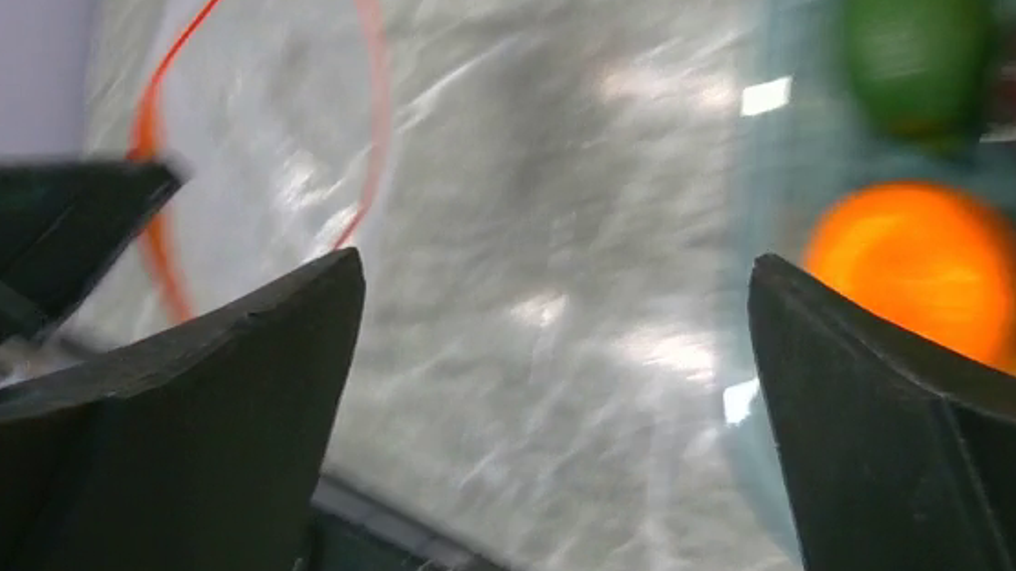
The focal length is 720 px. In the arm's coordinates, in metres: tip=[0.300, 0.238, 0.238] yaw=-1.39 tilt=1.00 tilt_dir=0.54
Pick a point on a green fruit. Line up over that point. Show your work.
Green fruit: at (918, 21)
Spot straight below the gripper: (801, 232)
Gap right in the image ≈ 0.058 m
Gap up in the image ≈ 0.082 m
Image right, in the arm's axes = (cos(yaw), sin(yaw)) = (cos(-1.39), sin(-1.39)) = (0.180, -0.984)
Image up, in the arm's axes = (-sin(yaw), cos(yaw)) = (0.984, 0.180)
Move = gap right · image right + gap up · image up = 0.058 · (0.180, -0.984) + 0.082 · (0.984, 0.180) = (0.091, -0.042) m
New position = tip + move = (0.300, 0.238) + (0.091, -0.042) = (0.391, 0.196) m
Length of the move = √(0.091² + (-0.042)²) = 0.100 m
Lined up before the move (within 0.02 m)? 0.100 ≥ 0.02, so no
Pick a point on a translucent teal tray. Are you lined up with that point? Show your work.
Translucent teal tray: at (811, 152)
Spot straight below the gripper: (801, 232)
Gap right in the image ≈ 0.005 m
Gap up in the image ≈ 0.038 m
Image right, in the arm's axes = (cos(yaw), sin(yaw)) = (cos(-1.39), sin(-1.39)) = (0.180, -0.984)
Image up, in the arm's axes = (-sin(yaw), cos(yaw)) = (0.984, 0.180)
Move = gap right · image right + gap up · image up = 0.005 · (0.180, -0.984) + 0.038 · (0.984, 0.180) = (0.038, 0.002) m
New position = tip + move = (0.300, 0.238) + (0.038, 0.002) = (0.338, 0.240) m
Length of the move = √(0.038² + 0.002²) = 0.038 m
Lined up (within 0.02 m)? 0.038 ≥ 0.02, so no
